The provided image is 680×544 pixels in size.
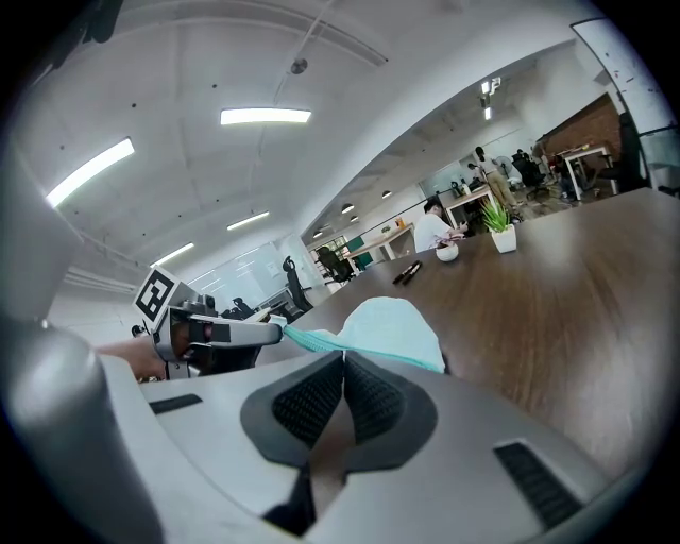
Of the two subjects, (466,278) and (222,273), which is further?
(222,273)

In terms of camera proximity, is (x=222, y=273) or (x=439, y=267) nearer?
(x=439, y=267)

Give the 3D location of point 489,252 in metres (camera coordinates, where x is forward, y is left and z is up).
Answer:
(0.310, -0.351, 0.051)

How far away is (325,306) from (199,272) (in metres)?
5.301

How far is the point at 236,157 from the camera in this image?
2521 millimetres

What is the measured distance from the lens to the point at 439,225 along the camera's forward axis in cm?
143.7

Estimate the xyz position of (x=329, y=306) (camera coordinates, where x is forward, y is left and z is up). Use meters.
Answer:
(0.615, 0.057, -0.130)

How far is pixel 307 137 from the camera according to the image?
2.999 metres

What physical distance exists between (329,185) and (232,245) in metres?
3.573

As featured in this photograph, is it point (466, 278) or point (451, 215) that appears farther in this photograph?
point (451, 215)

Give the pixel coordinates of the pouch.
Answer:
(391, 324)

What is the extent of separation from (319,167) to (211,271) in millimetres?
4281

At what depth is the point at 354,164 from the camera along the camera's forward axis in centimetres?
288.0

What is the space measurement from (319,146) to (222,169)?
2227mm

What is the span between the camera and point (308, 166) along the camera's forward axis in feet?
12.198

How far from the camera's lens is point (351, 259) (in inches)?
115.55

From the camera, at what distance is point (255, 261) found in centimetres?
484.4

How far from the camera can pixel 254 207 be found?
4.631m
